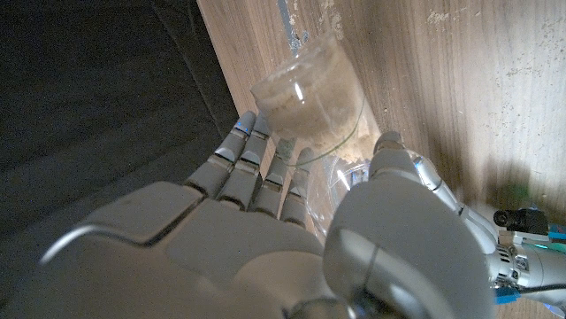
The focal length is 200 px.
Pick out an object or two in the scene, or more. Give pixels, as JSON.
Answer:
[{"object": "plastic cup", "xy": [309, 92]}]

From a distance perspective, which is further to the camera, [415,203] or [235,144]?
[235,144]

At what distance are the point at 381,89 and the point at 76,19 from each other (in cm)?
56.0

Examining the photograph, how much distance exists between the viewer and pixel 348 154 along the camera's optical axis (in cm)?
10.9

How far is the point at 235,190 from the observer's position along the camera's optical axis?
101 mm

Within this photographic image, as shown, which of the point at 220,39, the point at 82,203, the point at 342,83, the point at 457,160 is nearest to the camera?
the point at 342,83

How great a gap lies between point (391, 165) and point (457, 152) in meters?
0.294

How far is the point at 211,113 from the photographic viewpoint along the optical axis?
54.0 centimetres

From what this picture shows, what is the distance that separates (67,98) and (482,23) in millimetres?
628

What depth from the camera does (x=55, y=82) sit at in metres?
0.343

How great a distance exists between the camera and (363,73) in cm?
32.3

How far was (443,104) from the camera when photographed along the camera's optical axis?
0.274 metres

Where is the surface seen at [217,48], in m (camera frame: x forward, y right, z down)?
(0.538, -0.189, -0.299)

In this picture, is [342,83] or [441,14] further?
[441,14]

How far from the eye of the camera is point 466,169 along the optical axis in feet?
0.941

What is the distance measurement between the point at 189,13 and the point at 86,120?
1.123 feet

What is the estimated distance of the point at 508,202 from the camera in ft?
0.891

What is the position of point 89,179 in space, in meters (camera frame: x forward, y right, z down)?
(0.370, -0.370, 0.022)
